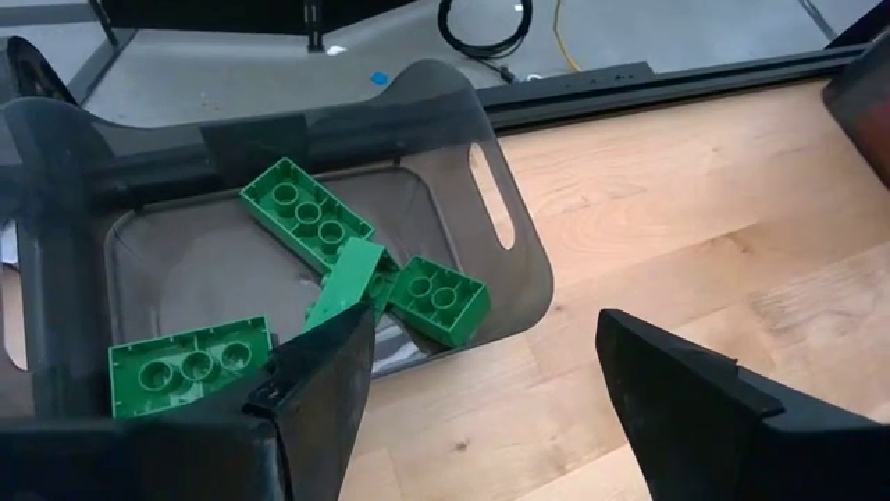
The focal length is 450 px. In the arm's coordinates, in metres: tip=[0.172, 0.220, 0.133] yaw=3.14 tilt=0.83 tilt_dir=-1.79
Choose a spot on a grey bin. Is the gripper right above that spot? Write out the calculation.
Grey bin: at (518, 285)
Spot straight below the gripper: (408, 409)
Offset right in the picture ≈ 0.043 m
Offset up in the picture ≈ 0.050 m
Picture right, in the arm's axes = (cos(yaw), sin(yaw)) = (cos(3.14), sin(3.14)) = (-1.000, 0.002)
Picture up, in the arm's axes = (-sin(yaw), cos(yaw)) = (-0.002, -1.000)
Move = offset right × picture right + offset up × picture up = 0.043 × (-1.000, 0.002) + 0.050 × (-0.002, -1.000) = (-0.043, -0.050) m
Target = tip + move = (0.172, 0.220) + (-0.043, -0.050) = (0.129, 0.170) m
Length of the move = √((-0.043)² + (-0.050)²) = 0.066 m
Lined up (within 0.02 m)? 0.066 ≥ 0.02, so no
